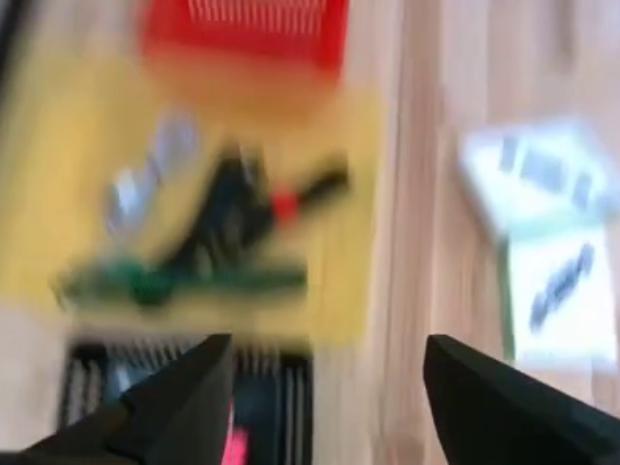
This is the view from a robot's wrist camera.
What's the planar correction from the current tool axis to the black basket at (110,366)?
Left by 0.126 meters, then down by 0.117 meters.
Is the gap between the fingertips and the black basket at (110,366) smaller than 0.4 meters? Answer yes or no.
Yes.
